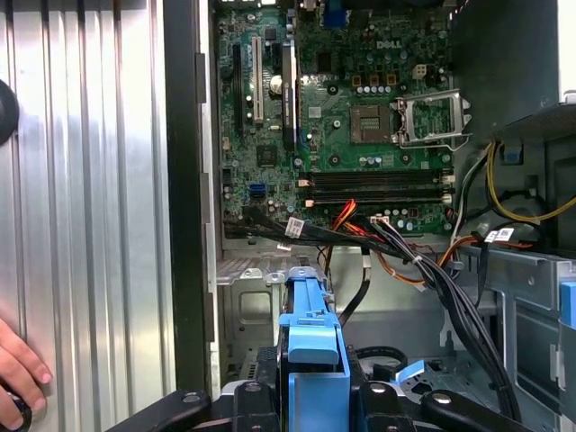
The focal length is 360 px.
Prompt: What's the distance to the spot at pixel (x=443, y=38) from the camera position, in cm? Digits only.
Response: 37.3

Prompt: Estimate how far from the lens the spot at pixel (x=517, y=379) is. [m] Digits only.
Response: 0.276

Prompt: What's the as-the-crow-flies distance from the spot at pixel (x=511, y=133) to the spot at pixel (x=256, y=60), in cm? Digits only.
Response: 25.7

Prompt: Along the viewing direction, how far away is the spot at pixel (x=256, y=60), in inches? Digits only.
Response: 14.5

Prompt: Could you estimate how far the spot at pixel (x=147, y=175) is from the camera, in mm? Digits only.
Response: 393

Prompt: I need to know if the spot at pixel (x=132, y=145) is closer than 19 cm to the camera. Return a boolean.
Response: False

